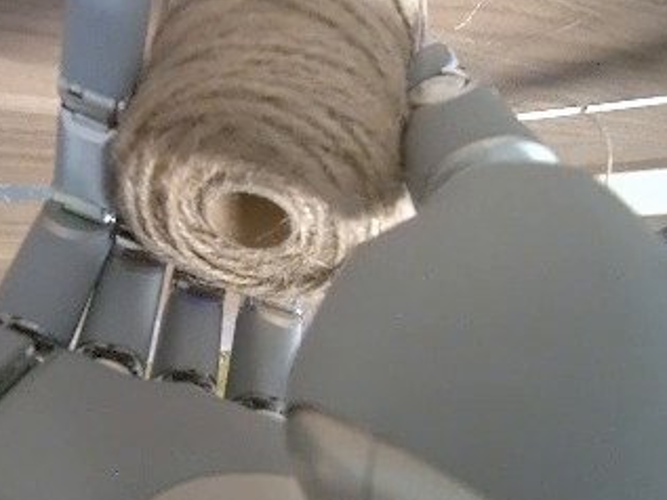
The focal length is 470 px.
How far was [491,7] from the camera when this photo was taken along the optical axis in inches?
10.97

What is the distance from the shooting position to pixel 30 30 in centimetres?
18.4

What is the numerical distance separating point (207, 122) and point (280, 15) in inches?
0.90

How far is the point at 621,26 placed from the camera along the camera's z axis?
1.102 ft

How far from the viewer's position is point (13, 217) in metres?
0.285

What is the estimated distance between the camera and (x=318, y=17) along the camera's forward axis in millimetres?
87

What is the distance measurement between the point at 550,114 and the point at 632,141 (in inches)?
5.93

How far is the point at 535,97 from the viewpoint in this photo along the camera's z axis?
0.376 m

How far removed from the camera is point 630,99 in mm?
426

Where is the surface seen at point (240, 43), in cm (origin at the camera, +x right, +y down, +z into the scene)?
(-1.7, -3.4, 8.4)

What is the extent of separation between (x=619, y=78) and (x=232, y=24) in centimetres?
38.0

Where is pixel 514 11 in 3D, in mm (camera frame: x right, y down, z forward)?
(93, -120, 289)

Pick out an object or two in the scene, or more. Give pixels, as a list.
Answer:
- thread spool (274,76)

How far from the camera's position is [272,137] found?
0.080 m
